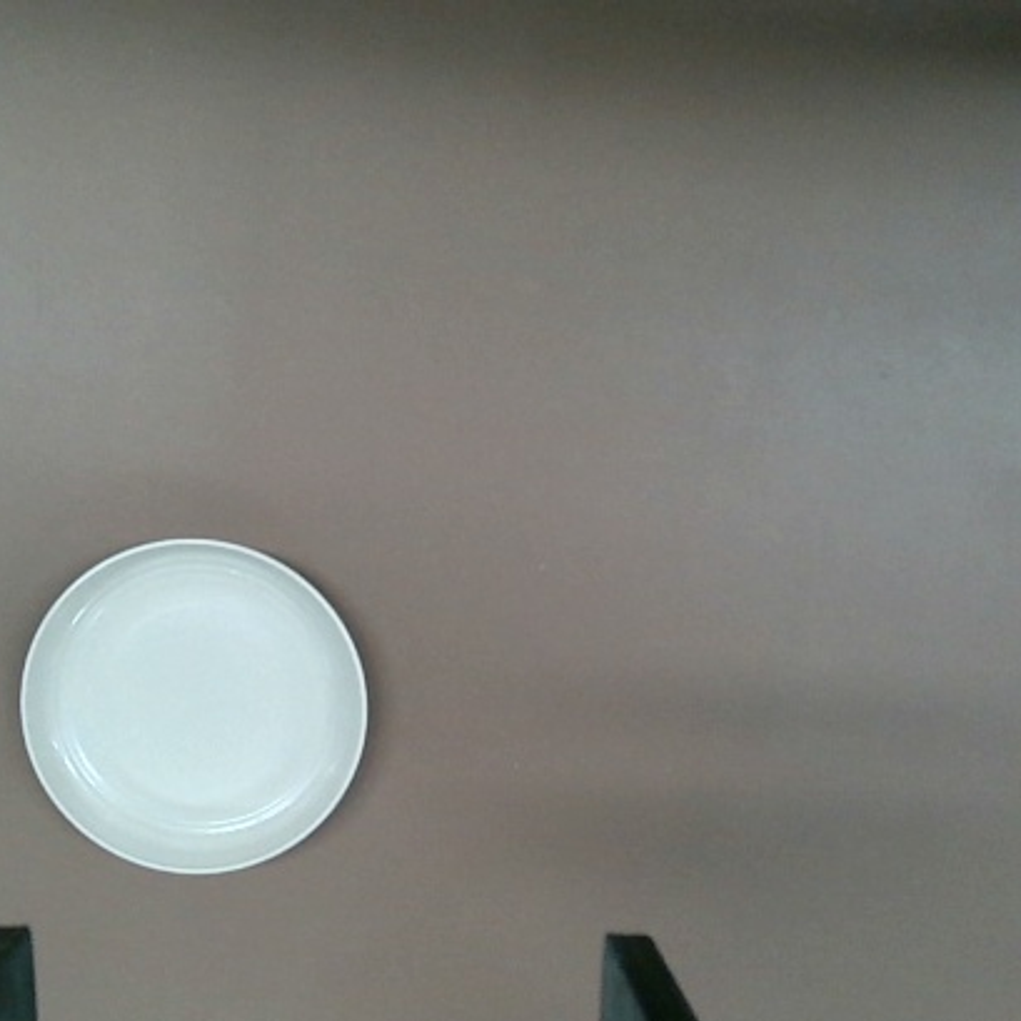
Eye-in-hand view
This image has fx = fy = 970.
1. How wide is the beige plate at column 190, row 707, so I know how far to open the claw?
The beige plate at column 190, row 707: about 20.0cm.
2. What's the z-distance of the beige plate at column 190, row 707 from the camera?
Its depth is about 57.4cm.
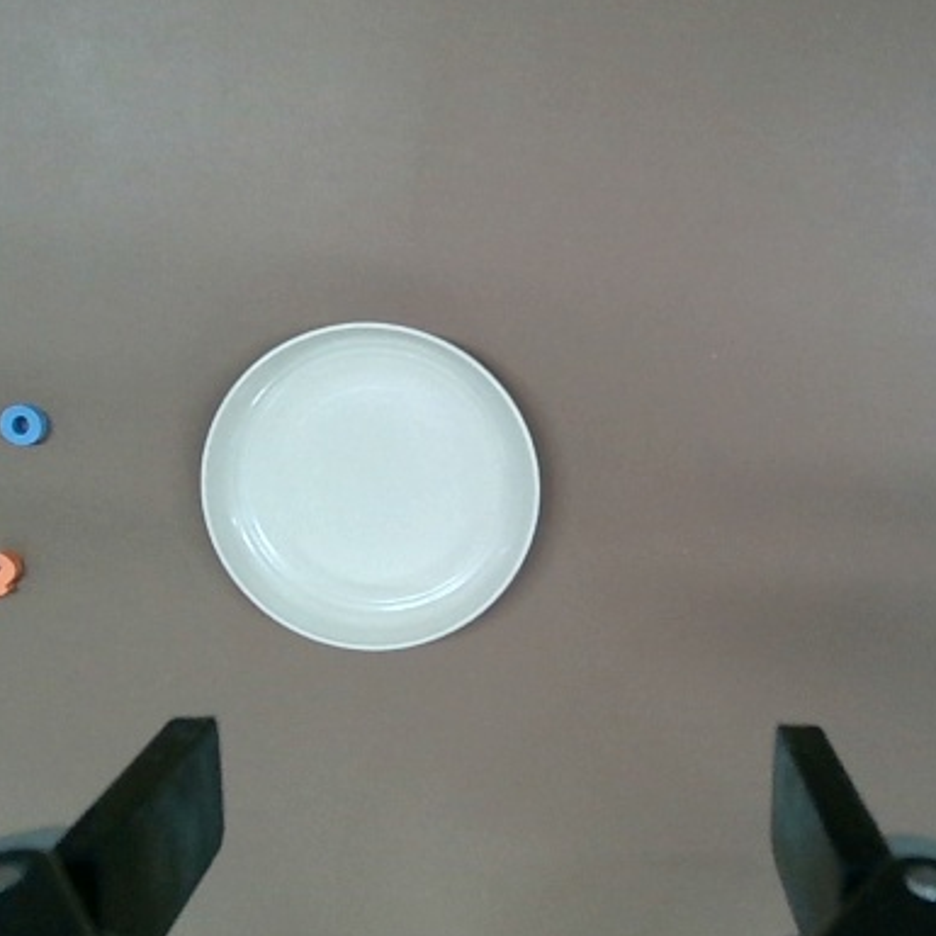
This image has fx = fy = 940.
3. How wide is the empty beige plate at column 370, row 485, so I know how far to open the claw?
The empty beige plate at column 370, row 485: about 20.1cm.
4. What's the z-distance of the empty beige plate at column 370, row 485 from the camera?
Its depth is about 57.1cm.
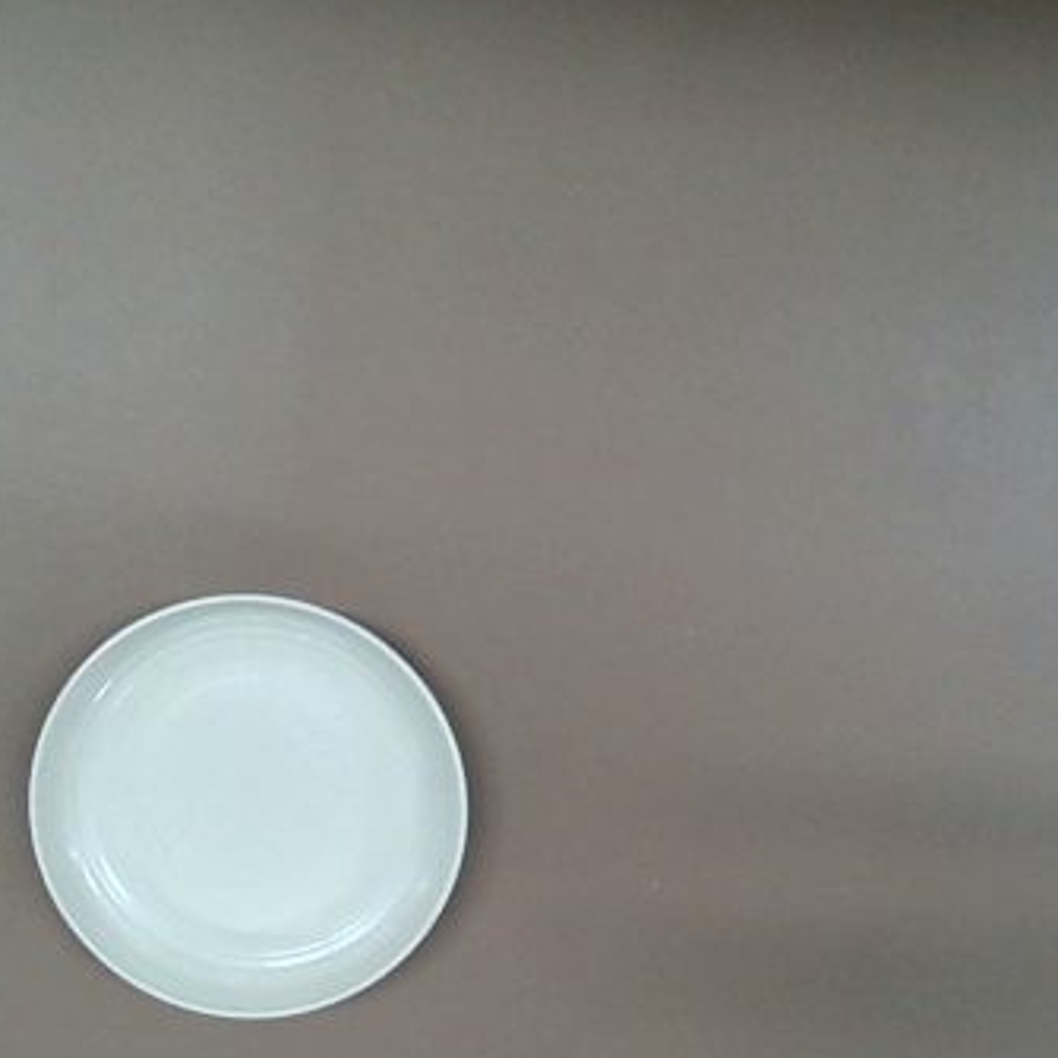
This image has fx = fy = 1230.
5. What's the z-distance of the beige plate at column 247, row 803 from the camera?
Its depth is about 57.4cm.
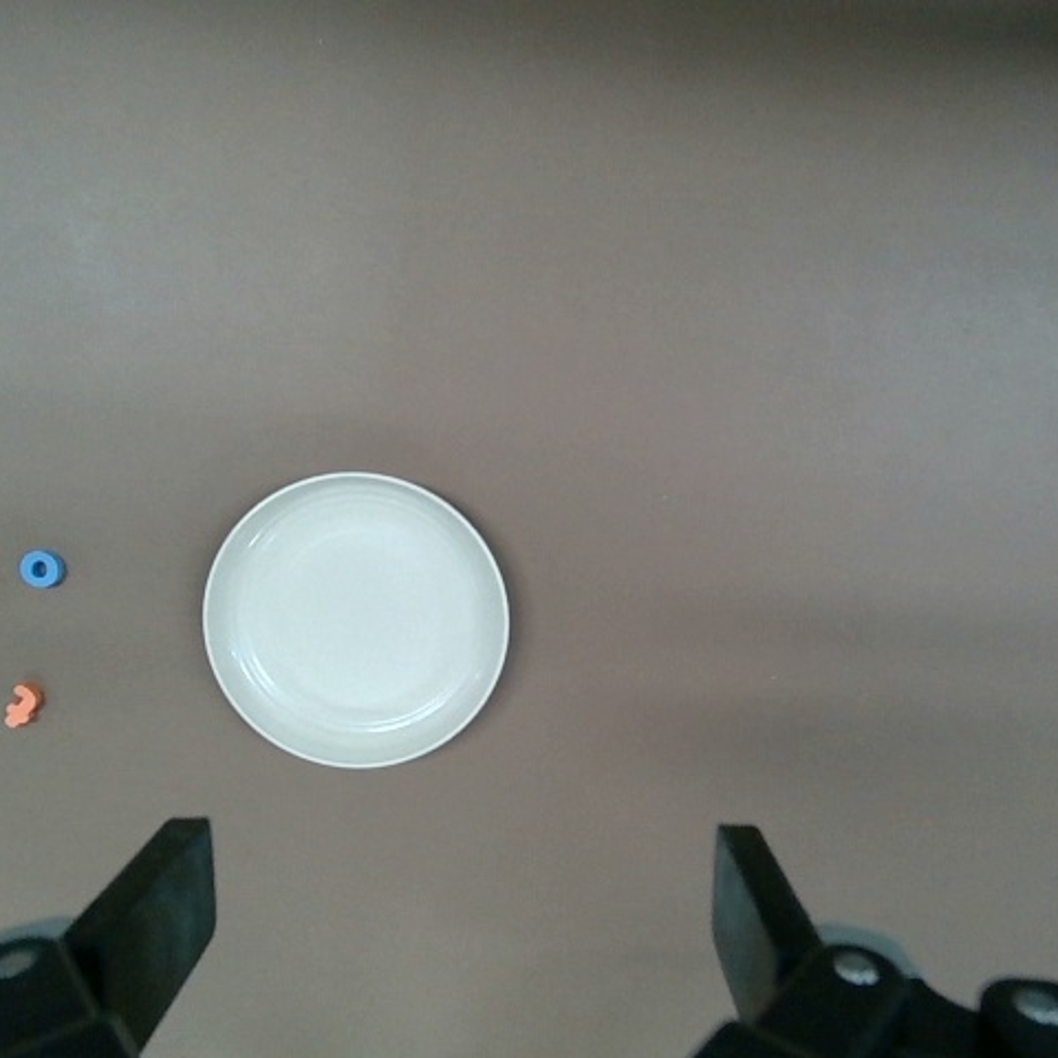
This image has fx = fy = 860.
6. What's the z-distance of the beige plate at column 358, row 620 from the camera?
Its depth is about 57.4cm.
